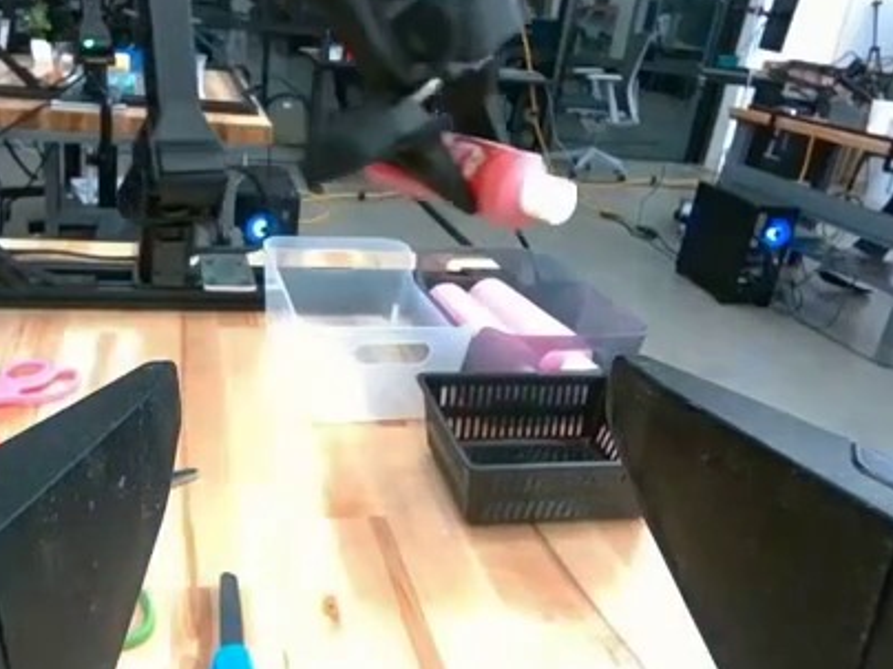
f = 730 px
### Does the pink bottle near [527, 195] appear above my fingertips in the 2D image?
yes

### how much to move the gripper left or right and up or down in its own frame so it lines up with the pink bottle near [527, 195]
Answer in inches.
right by 4.1 inches and down by 2.2 inches

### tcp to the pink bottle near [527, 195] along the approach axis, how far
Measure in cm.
roughly 34.7 centimeters

